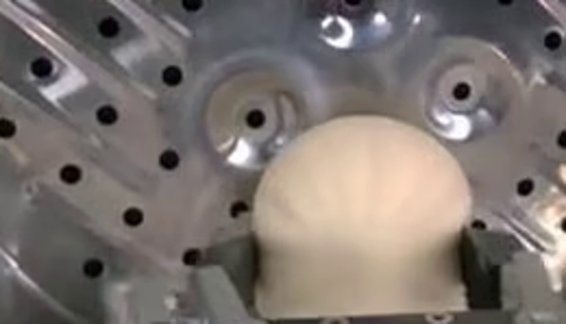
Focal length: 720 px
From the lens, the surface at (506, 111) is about 0.251 m away.
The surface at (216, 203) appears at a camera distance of 0.248 m.
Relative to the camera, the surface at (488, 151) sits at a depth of 0.255 m.
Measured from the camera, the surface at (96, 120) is 0.234 m away.
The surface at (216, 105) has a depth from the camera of 0.237 m.
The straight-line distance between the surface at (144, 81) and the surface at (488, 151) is 0.122 m.
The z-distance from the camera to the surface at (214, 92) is 0.235 m.
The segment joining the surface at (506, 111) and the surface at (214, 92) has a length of 0.103 m.
